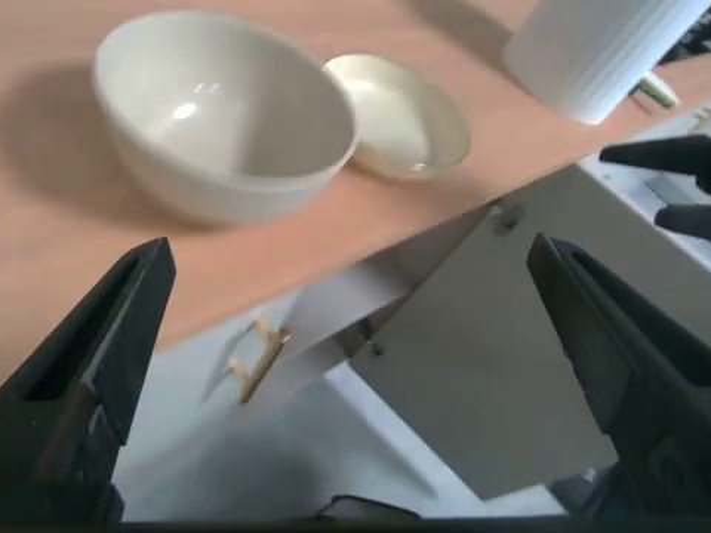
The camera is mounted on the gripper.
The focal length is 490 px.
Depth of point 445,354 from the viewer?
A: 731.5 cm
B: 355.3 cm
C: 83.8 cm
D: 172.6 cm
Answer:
C
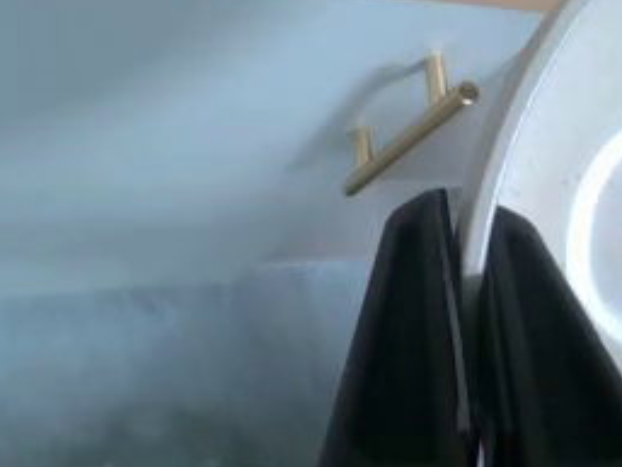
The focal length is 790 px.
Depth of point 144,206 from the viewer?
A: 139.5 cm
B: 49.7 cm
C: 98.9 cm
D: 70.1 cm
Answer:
B
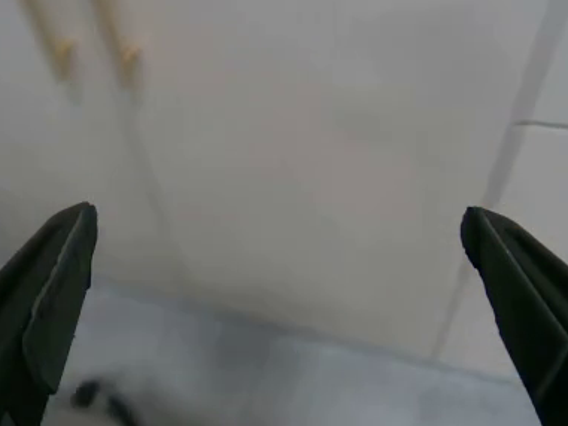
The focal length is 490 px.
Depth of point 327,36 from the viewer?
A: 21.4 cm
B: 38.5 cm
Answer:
B
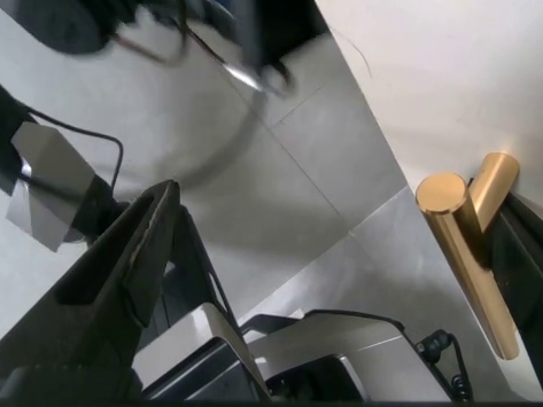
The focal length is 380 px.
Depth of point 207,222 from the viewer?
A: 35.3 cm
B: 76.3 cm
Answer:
B
